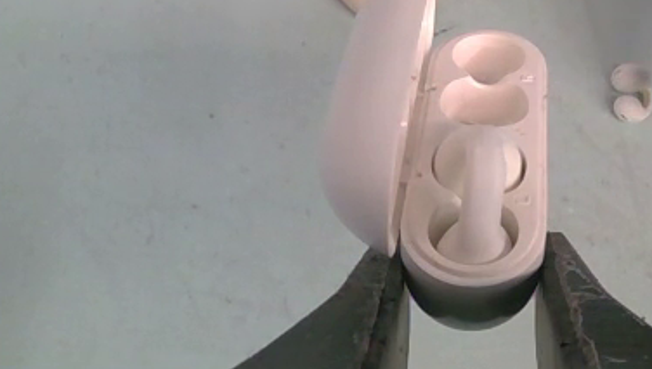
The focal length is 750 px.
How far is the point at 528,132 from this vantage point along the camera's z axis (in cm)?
12.9

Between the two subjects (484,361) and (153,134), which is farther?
(153,134)

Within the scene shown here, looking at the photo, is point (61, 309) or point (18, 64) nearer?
point (61, 309)

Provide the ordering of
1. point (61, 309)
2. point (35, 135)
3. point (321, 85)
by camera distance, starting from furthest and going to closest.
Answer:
point (321, 85), point (35, 135), point (61, 309)

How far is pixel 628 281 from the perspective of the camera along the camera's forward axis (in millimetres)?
286

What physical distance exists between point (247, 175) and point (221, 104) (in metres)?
0.032

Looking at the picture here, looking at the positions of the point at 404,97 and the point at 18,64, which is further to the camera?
the point at 18,64

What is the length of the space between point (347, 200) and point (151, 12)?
8.59 inches

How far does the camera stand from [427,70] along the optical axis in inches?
5.42

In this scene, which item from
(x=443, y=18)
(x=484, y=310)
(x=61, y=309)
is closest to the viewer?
(x=484, y=310)

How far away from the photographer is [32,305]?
0.264m

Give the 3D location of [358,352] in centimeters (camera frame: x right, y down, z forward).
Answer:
(0.4, 2.0, 9.0)

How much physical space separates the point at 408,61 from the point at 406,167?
0.018 meters

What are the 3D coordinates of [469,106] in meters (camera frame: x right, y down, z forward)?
(0.027, -0.015, 0.139)

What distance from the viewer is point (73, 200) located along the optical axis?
280 mm

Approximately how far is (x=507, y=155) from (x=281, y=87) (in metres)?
0.191

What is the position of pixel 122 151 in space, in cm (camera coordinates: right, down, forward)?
(-7.0, -1.2, 28.9)

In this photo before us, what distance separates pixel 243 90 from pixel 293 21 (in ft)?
0.131

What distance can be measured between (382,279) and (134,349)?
0.541 ft

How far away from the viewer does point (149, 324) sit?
265 millimetres

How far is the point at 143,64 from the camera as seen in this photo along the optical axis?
305 mm

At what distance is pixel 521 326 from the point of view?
27.5 cm

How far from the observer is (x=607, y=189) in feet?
0.993
